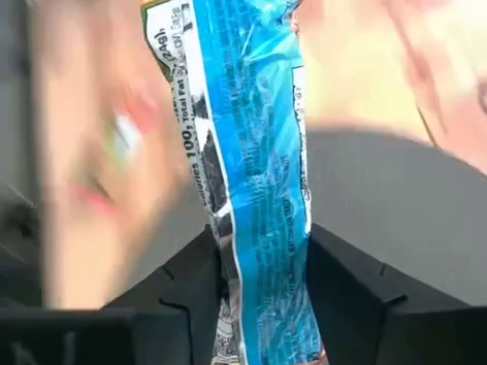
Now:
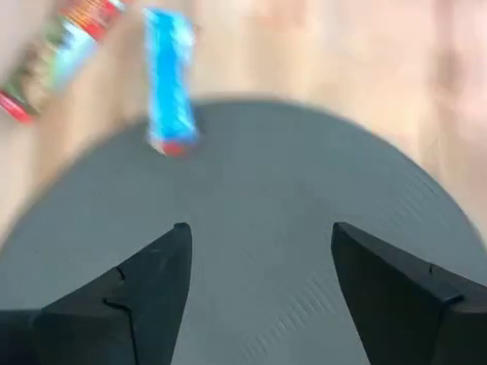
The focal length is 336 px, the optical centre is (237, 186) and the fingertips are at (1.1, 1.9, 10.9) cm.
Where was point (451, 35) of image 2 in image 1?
[409, 42]
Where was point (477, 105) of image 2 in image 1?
[451, 84]
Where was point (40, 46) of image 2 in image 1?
[99, 141]
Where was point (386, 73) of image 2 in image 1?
[375, 83]
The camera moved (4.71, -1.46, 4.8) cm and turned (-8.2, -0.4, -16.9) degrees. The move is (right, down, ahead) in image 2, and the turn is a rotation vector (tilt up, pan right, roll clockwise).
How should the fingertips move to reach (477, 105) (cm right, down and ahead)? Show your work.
Same point in image 1: (451, 84)
Lens distortion: small
Without the rotation = (451, 84) rotated by (8.2, 0.4, 16.9) degrees = (492, 101)
Parallax in x = 492 - 477 = 15 px
Pixels from centre = 492 - 237 = 255 px
Depth = (focal length * move right - pixels from centre * move ahead) / parallax = (336 * 4.71 - 255 * 4.8) / 15 = (1582.56 - 1224) / 15 = 358.56 / 15 = 23.9 cm
Right of the camera: about 17.2 cm
Down from the camera: about -5.8 cm
From the fingertips = (right, down, depth) - fingertips = (17.2, -5.8, 23.9) - (1.1, 1.9, 10.9) = (16.1, -7.7, 13.0) cm
Would closing now pinch that exact spot? no
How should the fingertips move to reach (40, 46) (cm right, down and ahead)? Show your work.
Same point in image 1: (99, 141)
Lens distortion: small
Without the rotation = (99, 141) rotated by (8.2, 0.4, 16.9) degrees = (123, 52)
Parallax in x = 123 - 40 = 83 px
Pixels from centre = 123 - 237 = -114 px
Depth = (focal length * move right - pixels from centre * move ahead) / parallax = (336 * 4.71 - (-114) * 4.8) / 83 = (1582.56 - (-547.2)) / 83 = 2129.76 / 83 = 25.7 cm
Right of the camera: about -15.3 cm
Down from the camera: about -10.8 cm
From the fingertips = (right, down, depth) - fingertips = (-15.3, -10.8, 25.7) - (1.1, 1.9, 10.9) = (-16.4, -12.7, 14.8) cm
Would closing now pinch that exact spot? no
